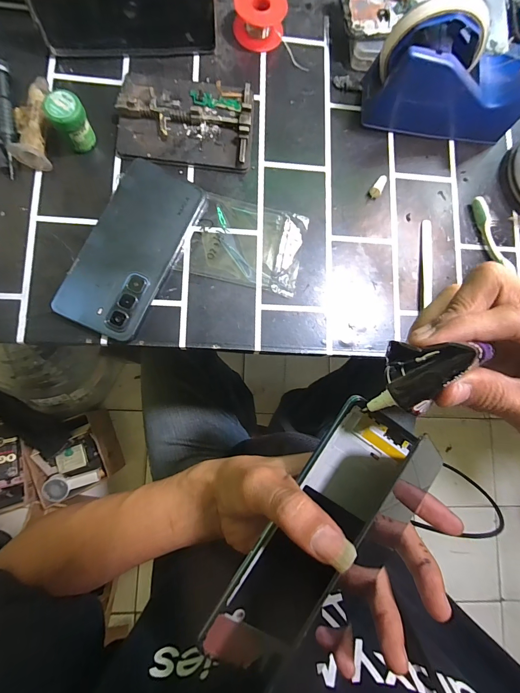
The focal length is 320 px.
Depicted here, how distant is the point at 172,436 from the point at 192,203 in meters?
0.351

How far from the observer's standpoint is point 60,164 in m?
0.310

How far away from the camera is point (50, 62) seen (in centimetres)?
32.1

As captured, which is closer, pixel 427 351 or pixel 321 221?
pixel 427 351

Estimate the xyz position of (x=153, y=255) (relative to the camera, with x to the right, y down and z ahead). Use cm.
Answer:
(-9.9, -8.4, 29.9)

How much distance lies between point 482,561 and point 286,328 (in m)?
1.325

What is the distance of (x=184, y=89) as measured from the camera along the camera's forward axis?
324 mm

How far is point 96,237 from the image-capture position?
29.4cm

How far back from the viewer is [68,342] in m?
0.288

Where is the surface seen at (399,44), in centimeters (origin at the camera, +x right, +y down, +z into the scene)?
(12.5, -27.0, 28.8)

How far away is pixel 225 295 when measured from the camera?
310 millimetres

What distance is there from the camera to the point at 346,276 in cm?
32.7

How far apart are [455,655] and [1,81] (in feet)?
2.124

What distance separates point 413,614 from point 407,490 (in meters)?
0.175

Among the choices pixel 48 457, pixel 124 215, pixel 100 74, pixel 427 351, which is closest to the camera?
pixel 427 351

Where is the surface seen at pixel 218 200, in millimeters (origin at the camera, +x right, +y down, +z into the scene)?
(-41, -144, 318)

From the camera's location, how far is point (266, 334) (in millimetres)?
311

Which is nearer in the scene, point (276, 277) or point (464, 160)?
point (276, 277)

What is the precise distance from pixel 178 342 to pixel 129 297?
5.9cm

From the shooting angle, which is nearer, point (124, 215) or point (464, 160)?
point (124, 215)

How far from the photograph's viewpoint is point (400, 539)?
0.644 ft

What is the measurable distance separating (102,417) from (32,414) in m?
0.183

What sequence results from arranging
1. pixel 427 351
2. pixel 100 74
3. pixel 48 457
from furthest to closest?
pixel 48 457
pixel 100 74
pixel 427 351
